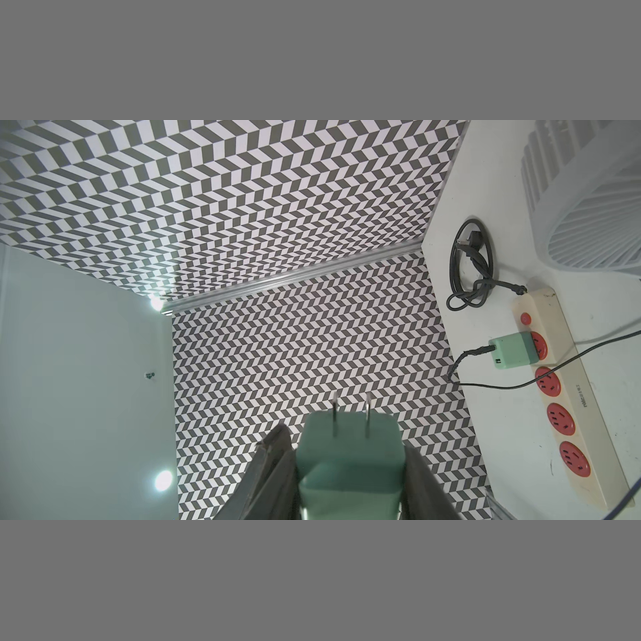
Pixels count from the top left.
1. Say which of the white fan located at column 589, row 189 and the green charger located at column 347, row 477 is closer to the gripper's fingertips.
the green charger
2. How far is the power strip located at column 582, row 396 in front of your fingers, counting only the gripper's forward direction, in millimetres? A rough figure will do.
136 millimetres
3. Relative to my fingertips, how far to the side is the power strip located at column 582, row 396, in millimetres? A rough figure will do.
right: 283 millimetres
